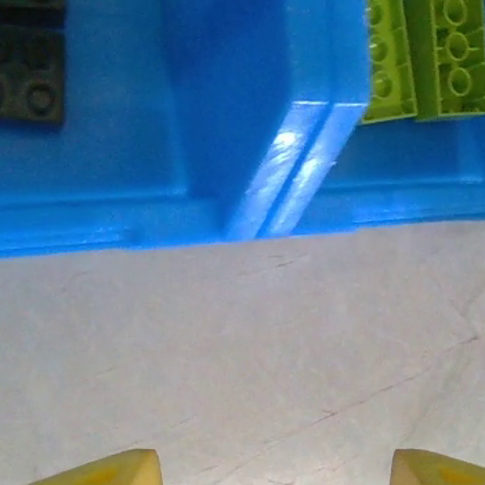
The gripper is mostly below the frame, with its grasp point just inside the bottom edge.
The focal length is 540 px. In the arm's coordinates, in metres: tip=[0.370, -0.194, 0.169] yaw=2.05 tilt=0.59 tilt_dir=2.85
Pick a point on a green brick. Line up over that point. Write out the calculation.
Green brick: pixel (394, 102)
Spot straight below the gripper: (123, 346)
Offset right in the picture ≈ 0.124 m
Offset up in the picture ≈ 0.109 m
Picture right, in the arm's axes = (cos(yaw), sin(yaw)) = (cos(2.05), sin(2.05)) = (-0.461, 0.887)
Picture up, in the arm's axes = (-sin(yaw), cos(yaw)) = (-0.887, -0.461)
Move = offset right · picture right + offset up · picture up = 0.124 · (-0.461, 0.887) + 0.109 · (-0.887, -0.461) = (-0.154, 0.060) m
Target = tip + move = (0.370, -0.194) + (-0.154, 0.060) = (0.216, -0.134) m
Distance to move = √((-0.154)² + 0.060²) = 0.165 m
Lined up already (within 0.02 m)? 0.165 ≥ 0.02, so no
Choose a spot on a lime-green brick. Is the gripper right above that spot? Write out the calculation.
Lime-green brick: pixel (447, 2)
Spot straight below the gripper: (123, 346)
Offset right in the picture ≈ 0.141 m
Offset up in the picture ≈ 0.153 m
Picture right, in the arm's axes = (cos(yaw), sin(yaw)) = (cos(2.05), sin(2.05)) = (-0.461, 0.887)
Picture up, in the arm's axes = (-sin(yaw), cos(yaw)) = (-0.887, -0.461)
Move = offset right · picture right + offset up · picture up = 0.141 · (-0.461, 0.887) + 0.153 · (-0.887, -0.461) = (-0.201, 0.055) m
Target = tip + move = (0.370, -0.194) + (-0.201, 0.055) = (0.169, -0.139) m
Distance to move = √((-0.201)² + 0.055²) = 0.208 m
Lined up (within 0.02 m)? 0.208 ≥ 0.02, so no
